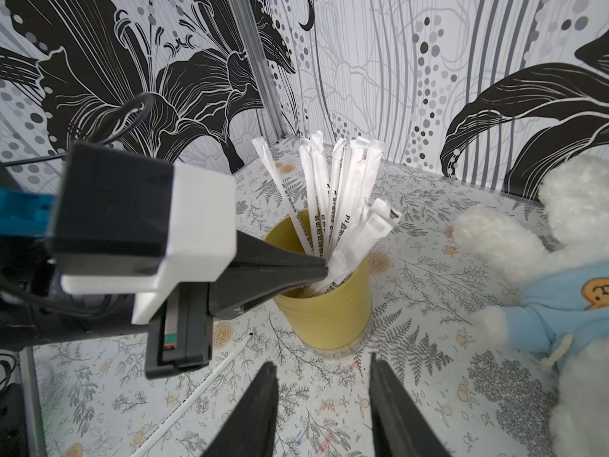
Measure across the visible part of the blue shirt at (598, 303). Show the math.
Actual size ≈ 6.5 cm
Edges: (589, 264), (607, 336)
Size in the image = √((607 - 589)² + (336 - 264)²) = 74 px
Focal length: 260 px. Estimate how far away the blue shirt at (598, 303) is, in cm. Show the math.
Distance from the camera = focal length · actual size / size in the image = 260 · 6.5 / 74 = 22.8 cm
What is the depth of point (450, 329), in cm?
33.1
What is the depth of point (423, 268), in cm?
39.7
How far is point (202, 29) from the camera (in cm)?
60.2
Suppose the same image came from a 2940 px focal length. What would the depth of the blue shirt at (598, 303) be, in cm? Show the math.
Distance from the camera = focal length · actual size / size in the image = 2940 · 6.5 / 74 = 258.2 cm
